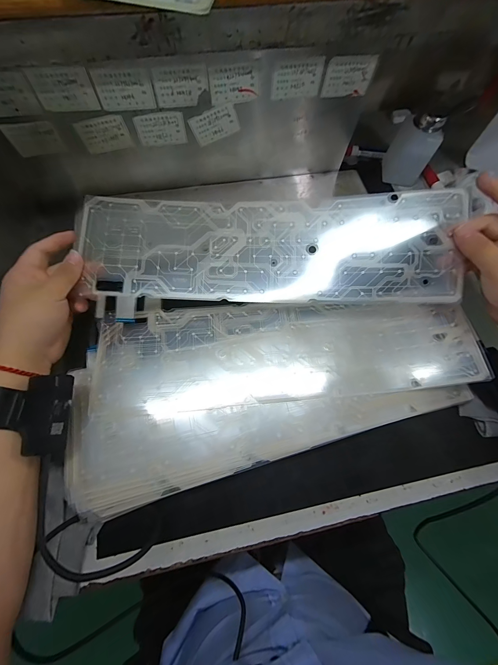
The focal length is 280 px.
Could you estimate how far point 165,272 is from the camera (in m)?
0.319

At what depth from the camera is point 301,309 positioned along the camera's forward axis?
0.349 metres

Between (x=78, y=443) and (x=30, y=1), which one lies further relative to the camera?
(x=78, y=443)

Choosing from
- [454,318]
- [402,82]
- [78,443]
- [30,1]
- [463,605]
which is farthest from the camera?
[402,82]

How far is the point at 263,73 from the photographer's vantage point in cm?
31.7

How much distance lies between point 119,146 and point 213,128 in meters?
0.125

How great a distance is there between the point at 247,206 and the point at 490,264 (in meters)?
0.260

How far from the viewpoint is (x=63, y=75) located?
29.0 centimetres

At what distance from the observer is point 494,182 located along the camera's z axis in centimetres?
27.0

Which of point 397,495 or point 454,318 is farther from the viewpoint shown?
point 454,318

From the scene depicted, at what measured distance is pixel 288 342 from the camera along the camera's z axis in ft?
1.086

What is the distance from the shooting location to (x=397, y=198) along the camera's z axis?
307 mm

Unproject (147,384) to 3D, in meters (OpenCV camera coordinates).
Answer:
(-0.112, 0.057, 0.308)

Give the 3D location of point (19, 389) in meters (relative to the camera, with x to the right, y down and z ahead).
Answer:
(-0.215, 0.053, 0.261)

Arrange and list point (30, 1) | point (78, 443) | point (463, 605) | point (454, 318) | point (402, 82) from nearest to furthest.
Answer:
point (30, 1)
point (78, 443)
point (454, 318)
point (463, 605)
point (402, 82)

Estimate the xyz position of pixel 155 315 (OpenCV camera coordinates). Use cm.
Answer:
(-11.5, -2.1, 34.2)

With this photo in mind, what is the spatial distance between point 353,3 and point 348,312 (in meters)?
0.264

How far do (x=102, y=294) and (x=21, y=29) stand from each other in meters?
0.204

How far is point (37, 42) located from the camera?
0.189 m

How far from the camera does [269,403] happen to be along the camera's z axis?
306 millimetres

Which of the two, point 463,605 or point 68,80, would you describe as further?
point 463,605

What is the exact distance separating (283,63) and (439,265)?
0.283 metres

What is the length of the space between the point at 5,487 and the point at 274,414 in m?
0.255
